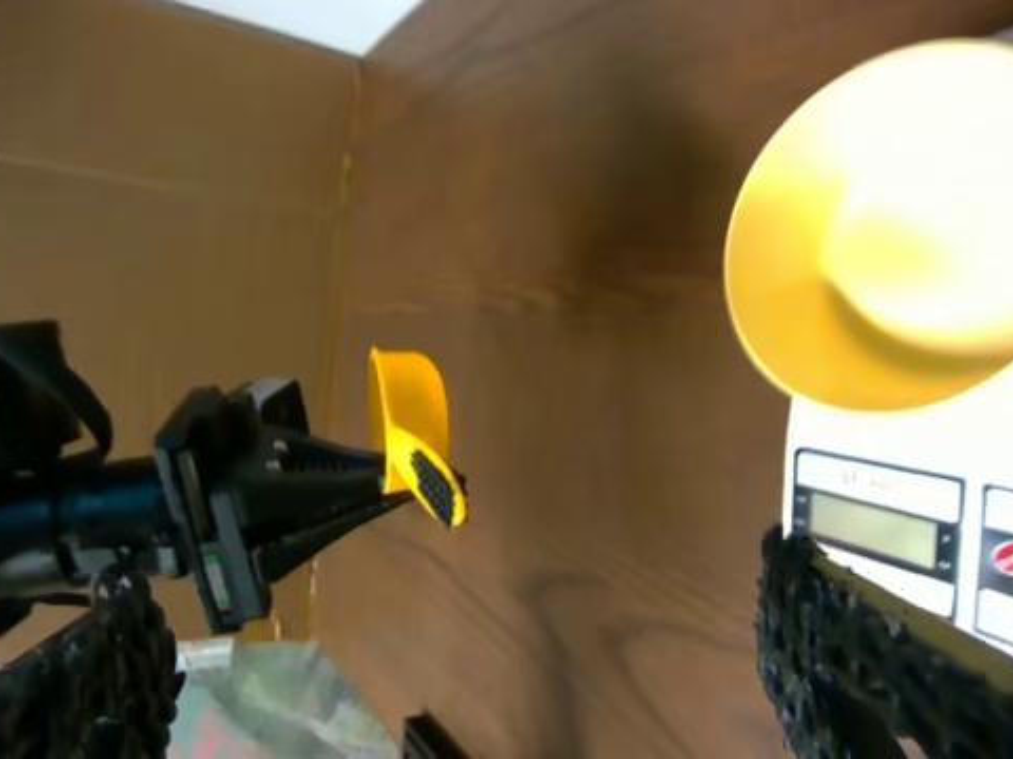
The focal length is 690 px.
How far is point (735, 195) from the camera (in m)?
0.373
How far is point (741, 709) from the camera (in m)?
0.347
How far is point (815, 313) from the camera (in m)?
0.272
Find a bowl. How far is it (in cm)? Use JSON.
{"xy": [921, 211], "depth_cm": 25.0}
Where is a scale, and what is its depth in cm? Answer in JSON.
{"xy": [952, 526], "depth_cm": 25.2}
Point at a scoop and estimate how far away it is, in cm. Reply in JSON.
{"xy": [410, 431], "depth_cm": 29.9}
